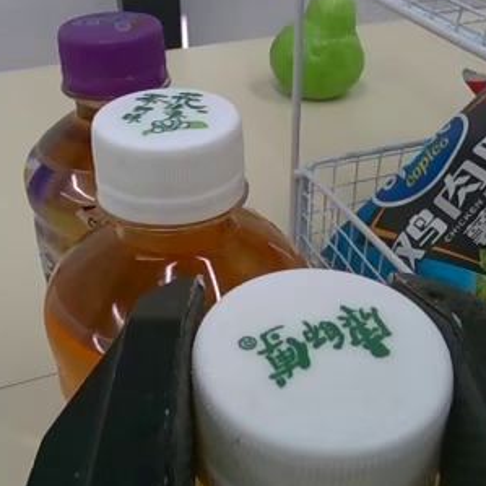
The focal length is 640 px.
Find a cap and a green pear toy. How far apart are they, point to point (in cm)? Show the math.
Cap: at (324, 373), depth: about 7.2 cm
Green pear toy: at (334, 56), depth: about 49.8 cm
Difference in the image plane: about 16.6 cm
Depth difference = 49.8 - 7.2 = 42.6 cm
Distance = sqrt(difference in the image plane^2 + depth difference^2) = sqrt(16.6^2 + 42.6^2) = 45.7 cm
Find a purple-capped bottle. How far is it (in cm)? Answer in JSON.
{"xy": [109, 51], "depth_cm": 17.1}
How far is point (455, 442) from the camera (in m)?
0.070
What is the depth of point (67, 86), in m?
0.180
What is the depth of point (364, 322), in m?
0.079
